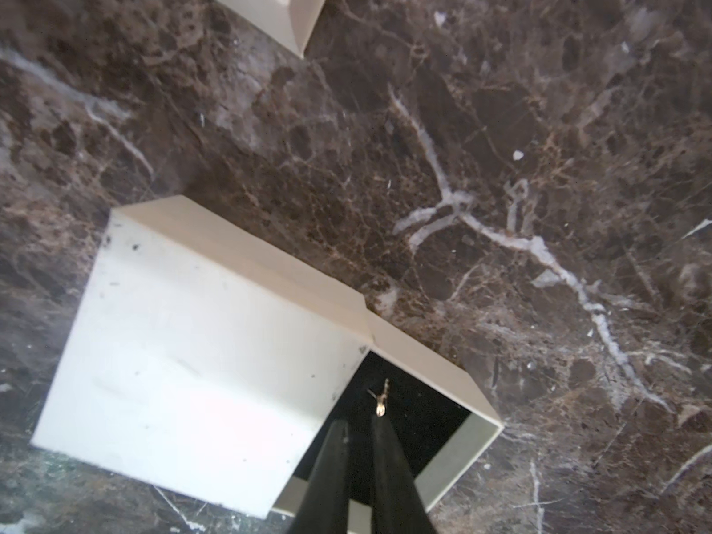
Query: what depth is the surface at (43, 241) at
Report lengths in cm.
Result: The camera is 11.1 cm from the surface at (43, 241).
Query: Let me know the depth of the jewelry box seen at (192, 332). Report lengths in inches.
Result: It's roughly 3.4 in from the lens.
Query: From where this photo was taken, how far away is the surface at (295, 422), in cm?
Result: Around 10.0 cm.
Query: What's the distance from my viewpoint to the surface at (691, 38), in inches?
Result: Estimated at 4.4 in.
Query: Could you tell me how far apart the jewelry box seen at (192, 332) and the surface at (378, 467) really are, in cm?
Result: Approximately 6.2 cm.
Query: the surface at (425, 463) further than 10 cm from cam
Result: Yes
